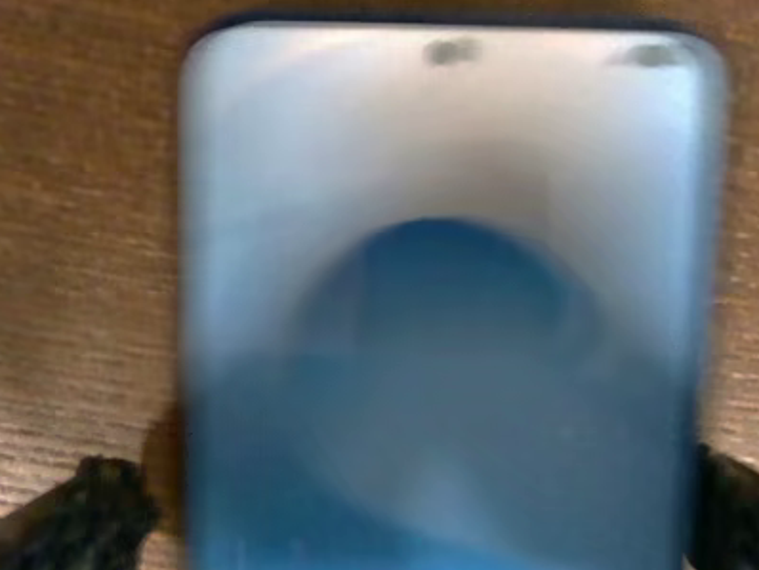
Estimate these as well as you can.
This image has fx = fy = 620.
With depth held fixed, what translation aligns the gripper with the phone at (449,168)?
Right 1 centimetre / up 4 centimetres
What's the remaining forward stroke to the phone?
Approx. 2 centimetres
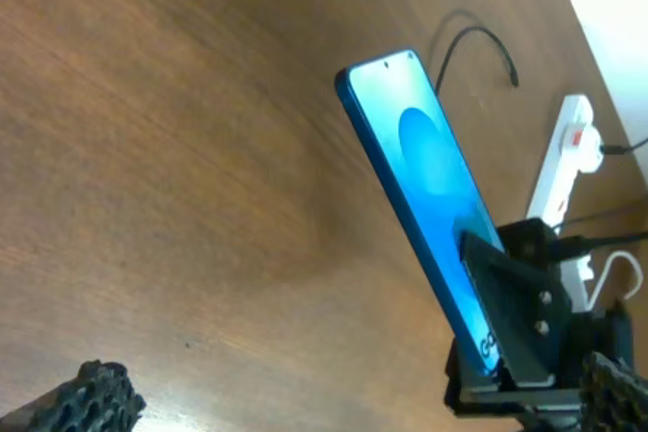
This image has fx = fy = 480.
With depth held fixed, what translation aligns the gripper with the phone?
Right 1 centimetre / up 3 centimetres
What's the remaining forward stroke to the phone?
Approx. 15 centimetres
